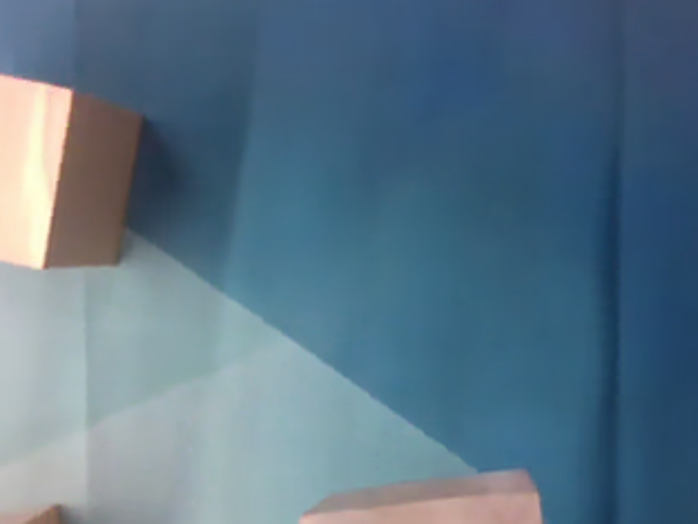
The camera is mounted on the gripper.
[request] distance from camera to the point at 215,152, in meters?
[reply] Approximately 0.398 meters.
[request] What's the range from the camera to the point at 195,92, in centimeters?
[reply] It's 40.0 centimeters away.
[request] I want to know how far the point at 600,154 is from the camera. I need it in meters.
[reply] I'd estimate 0.376 meters.
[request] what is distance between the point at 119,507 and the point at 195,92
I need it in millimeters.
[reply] Just about 163 millimeters.
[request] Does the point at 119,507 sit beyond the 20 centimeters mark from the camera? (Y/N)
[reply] Y
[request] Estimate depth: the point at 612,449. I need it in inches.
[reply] Around 14.6 inches.
